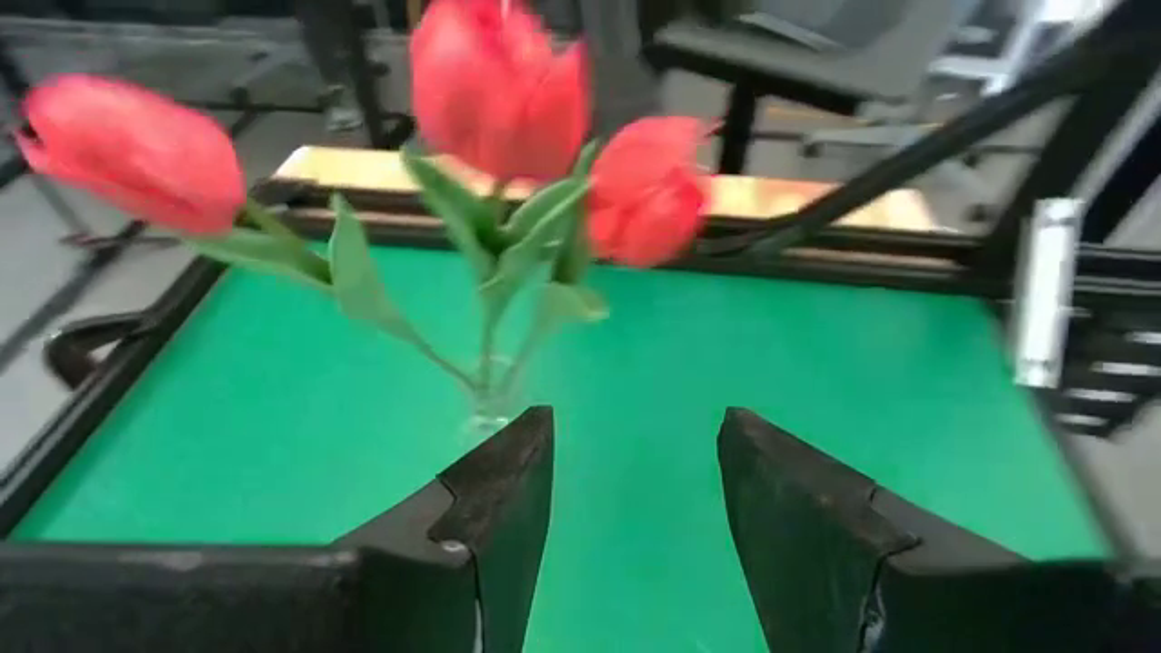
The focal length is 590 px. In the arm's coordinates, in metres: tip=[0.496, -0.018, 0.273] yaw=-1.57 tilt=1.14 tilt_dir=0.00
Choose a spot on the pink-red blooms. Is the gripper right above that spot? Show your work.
Pink-red blooms: at (499, 82)
Spot straight below the gripper: below the image
Gap right in the image ≈ -0.030 m
Gap up in the image ≈ 0.068 m
Image right, in the arm's axes = (cos(yaw), sin(yaw)) = (cos(-1.57), sin(-1.57)) = (0.001, -1.000)
Image up, in the arm's axes = (-sin(yaw), cos(yaw)) = (1.000, 0.001)
Move = gap right × image right + gap up × image up = -0.030 × (0.001, -1.000) + 0.068 × (1.000, 0.001) = (0.068, 0.030) m
New position = tip + move = (0.496, -0.018) + (0.068, 0.030) = (0.564, 0.012) m
Distance to move = √(0.068² + 0.030²) = 0.074 m
Lined up (within 0.02 m)? 0.074 ≥ 0.02, so no
